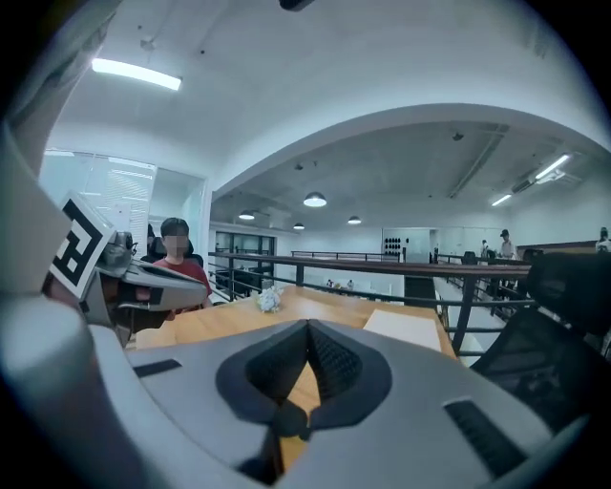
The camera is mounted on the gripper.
Need depth of the spot at pixel [183, 184] from the camera. In m, please. Number only.
2.16
How far does the camera sit from the spot at pixel [322, 200] (m)? Number only.
3.06
How far apart are the spot at pixel [322, 200] and the spot at pixel [296, 262] in real space, point to point (m)? Number only.
2.19
Ranking the spot at pixel [271, 272] and the spot at pixel [416, 144] by distance from the camera, which comes out farther?
spot at pixel [271, 272]
Guess how far the spot at pixel [294, 372] is from the lens. In m, please. Number only.
0.08
Which is the more distant of the spot at pixel [296, 262] and the spot at pixel [187, 201]?
spot at pixel [187, 201]
